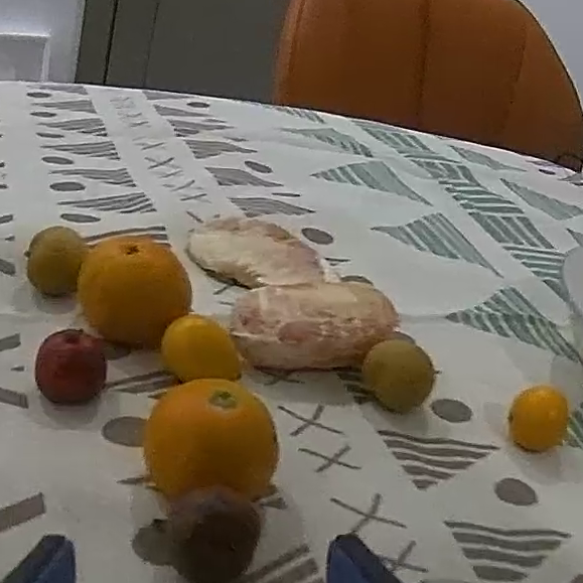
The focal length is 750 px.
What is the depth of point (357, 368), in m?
0.28
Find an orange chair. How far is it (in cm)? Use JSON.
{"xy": [423, 44], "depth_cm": 86.4}
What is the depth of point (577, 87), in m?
1.25
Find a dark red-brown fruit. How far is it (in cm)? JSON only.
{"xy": [212, 532], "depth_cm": 18.1}
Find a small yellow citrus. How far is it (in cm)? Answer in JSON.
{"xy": [201, 349], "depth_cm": 25.0}
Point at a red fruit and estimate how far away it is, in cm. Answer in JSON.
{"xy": [70, 365], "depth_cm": 23.3}
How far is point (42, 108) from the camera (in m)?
0.49
